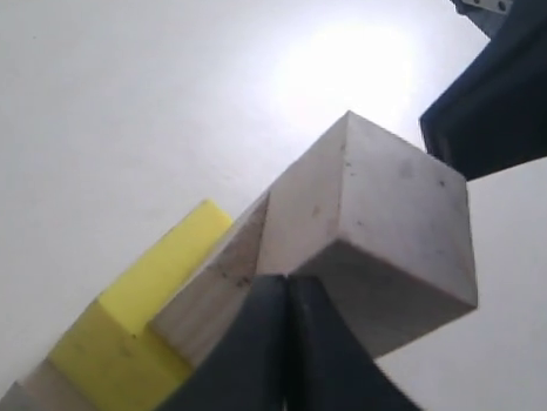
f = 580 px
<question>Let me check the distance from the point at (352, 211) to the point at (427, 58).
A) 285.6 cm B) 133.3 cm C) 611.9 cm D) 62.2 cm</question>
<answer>D</answer>
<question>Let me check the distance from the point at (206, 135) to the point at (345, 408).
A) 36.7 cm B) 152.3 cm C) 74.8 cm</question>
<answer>A</answer>
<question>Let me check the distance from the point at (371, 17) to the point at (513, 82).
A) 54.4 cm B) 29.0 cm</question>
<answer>A</answer>
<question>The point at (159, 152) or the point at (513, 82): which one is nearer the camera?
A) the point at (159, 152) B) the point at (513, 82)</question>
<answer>B</answer>
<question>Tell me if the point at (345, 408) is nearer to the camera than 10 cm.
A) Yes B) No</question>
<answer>A</answer>
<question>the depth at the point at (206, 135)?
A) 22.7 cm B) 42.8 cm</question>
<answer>B</answer>
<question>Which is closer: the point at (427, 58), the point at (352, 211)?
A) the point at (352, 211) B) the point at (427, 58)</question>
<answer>A</answer>
